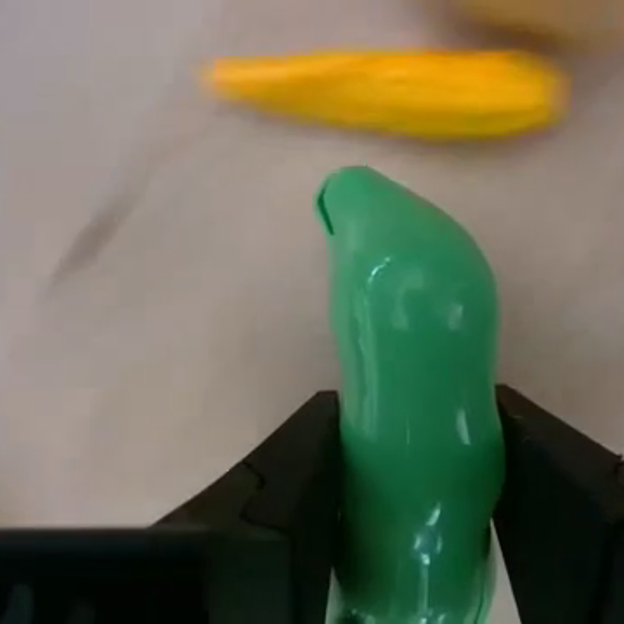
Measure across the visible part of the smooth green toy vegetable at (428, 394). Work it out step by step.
True size ≈ 2.2 cm
Edges: (341, 399), (492, 391)
Size in pixels = √((492 − 341)² + (399 − 391)²) = 151 px
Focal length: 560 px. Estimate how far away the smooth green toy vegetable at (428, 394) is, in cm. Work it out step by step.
Depth = focal length × true size / size in pixels = 560 × 2.2 / 151 = 8.2 cm
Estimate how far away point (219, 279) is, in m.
0.119
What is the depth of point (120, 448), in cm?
12.5
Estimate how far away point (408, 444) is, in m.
0.078
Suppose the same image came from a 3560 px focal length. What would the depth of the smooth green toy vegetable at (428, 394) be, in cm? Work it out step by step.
Depth = focal length × true size / size in pixels = 3560 × 2.2 / 151 = 51.9 cm
